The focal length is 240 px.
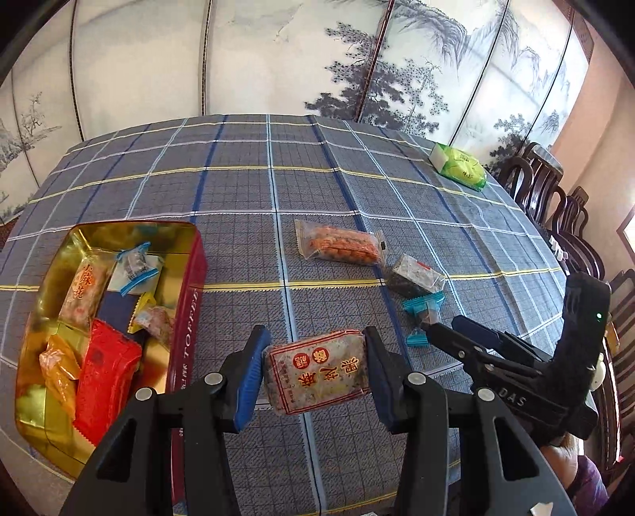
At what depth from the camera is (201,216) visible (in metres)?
0.27

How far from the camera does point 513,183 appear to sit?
3.008ft

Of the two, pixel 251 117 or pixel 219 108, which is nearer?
pixel 251 117

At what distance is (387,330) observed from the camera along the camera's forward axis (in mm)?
227

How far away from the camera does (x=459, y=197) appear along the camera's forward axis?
0.44m

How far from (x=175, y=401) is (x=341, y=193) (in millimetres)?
335

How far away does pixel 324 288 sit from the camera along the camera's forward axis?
0.24 metres

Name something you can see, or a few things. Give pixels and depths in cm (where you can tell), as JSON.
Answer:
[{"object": "red toffee tin", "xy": [187, 302], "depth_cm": 16.6}, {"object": "orange snack bag", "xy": [341, 246], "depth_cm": 25.2}, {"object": "green tissue pack", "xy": [460, 167], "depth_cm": 45.4}, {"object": "blue-ended candy", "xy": [423, 318], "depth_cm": 21.7}, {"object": "dark seed packet", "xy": [415, 276], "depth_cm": 24.1}, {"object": "painted folding screen", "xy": [278, 60]}]

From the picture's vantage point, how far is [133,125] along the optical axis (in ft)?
1.72

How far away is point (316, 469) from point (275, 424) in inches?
1.95

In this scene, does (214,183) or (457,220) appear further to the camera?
(457,220)

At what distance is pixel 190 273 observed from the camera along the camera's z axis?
0.17 metres

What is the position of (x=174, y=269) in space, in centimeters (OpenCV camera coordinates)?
(-14.5, -0.1, 22.1)

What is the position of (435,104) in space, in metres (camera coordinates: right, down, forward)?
(0.449, -0.626, 0.683)

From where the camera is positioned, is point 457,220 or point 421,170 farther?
point 421,170

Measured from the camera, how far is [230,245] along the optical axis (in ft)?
0.84

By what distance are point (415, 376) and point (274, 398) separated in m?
0.06

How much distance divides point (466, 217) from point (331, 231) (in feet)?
1.02
